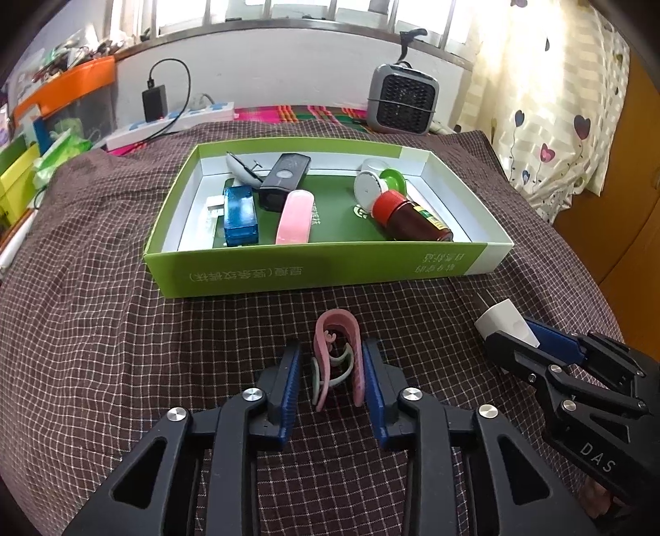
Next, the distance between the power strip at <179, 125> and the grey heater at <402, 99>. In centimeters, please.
I get 37.9 centimetres.
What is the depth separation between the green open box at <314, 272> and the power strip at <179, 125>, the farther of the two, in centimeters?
The gap is 18.8 centimetres.
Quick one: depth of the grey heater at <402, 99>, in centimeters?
Depth: 32.7 centimetres.
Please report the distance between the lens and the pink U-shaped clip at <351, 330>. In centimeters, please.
Estimated at 12.2 centimetres.
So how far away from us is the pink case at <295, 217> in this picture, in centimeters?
14.6 centimetres from the camera.
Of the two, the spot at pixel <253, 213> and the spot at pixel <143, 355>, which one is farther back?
The spot at pixel <253, 213> is further.
